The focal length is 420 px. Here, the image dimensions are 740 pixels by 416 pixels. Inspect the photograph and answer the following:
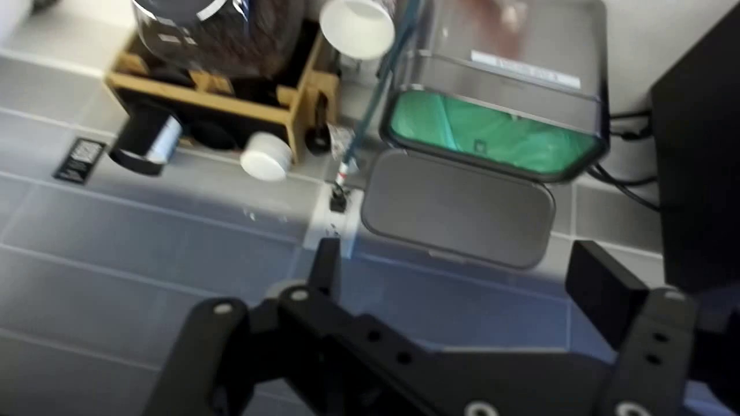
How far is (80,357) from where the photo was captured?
1.750ft

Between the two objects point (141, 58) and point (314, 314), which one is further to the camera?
point (141, 58)

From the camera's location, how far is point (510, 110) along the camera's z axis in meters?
0.435

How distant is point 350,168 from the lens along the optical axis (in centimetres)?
57.6

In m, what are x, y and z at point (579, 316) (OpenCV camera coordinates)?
(0.291, 0.151, 0.599)

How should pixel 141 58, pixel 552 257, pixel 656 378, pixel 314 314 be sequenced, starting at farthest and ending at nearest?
pixel 552 257 > pixel 141 58 > pixel 314 314 > pixel 656 378

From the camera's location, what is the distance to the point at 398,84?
44.9cm

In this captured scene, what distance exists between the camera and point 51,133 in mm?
633

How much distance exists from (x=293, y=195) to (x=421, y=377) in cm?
56.9

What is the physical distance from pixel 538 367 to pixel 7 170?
766mm

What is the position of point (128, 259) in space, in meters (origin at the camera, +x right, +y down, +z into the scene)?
(-0.335, 0.069, 0.583)

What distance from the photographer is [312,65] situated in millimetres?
544

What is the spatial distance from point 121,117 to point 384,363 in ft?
2.339

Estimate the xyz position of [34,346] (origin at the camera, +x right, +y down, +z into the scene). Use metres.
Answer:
(-0.423, 0.172, 0.532)

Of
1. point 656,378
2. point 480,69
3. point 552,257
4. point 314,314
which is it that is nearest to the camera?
point 656,378

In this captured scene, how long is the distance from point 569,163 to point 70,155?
68.8 cm

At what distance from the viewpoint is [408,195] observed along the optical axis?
1.678 ft

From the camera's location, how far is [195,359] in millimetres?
90

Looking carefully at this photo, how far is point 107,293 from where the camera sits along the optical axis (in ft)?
1.855

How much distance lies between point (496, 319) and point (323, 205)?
0.966ft

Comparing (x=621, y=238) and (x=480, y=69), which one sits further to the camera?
(x=621, y=238)

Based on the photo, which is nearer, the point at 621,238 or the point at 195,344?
the point at 195,344

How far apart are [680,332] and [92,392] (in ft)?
2.047
